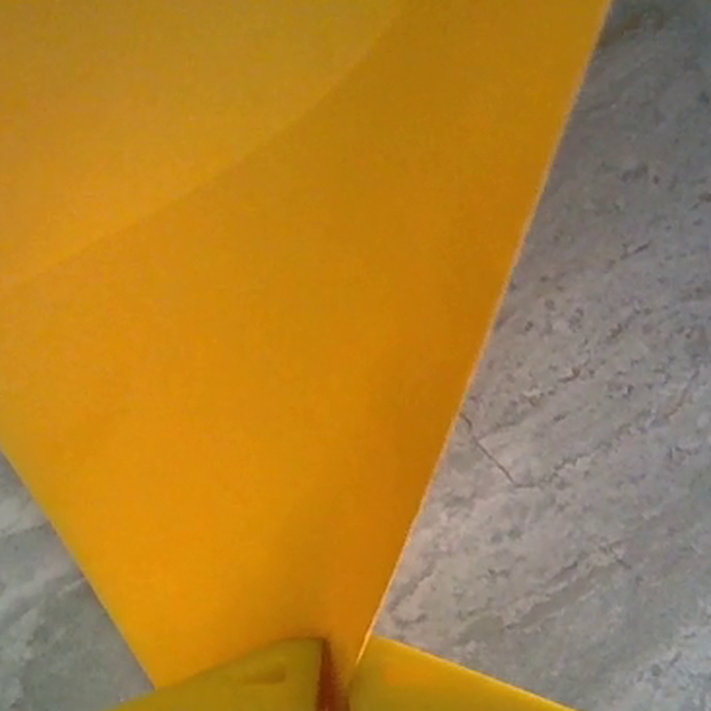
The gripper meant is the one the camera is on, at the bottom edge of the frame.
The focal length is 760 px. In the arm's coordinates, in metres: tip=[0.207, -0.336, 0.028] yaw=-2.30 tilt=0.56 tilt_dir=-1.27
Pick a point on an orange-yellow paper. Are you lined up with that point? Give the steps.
Orange-yellow paper: pixel (252, 372)
Spot straight below the gripper: (300, 646)
Gap right in the image ≈ -0.008 m
Gap up in the image ≈ 0.037 m
Image right, in the arm's axes = (cos(yaw), sin(yaw)) = (cos(-2.30), sin(-2.30)) = (-0.666, -0.746)
Image up, in the arm's axes = (-sin(yaw), cos(yaw)) = (0.746, -0.666)
Move = gap right × image right + gap up × image up = -0.008 × (-0.666, -0.746) + 0.037 × (0.746, -0.666) = (0.033, -0.019) m
Goal = tip + move = (0.207, -0.336) + (0.033, -0.019) = (0.240, -0.355) m
Length of the move = √(0.033² + (-0.019)²) = 0.038 m
Lined up (within 0.02 m)? 0.038 ≥ 0.02, so no
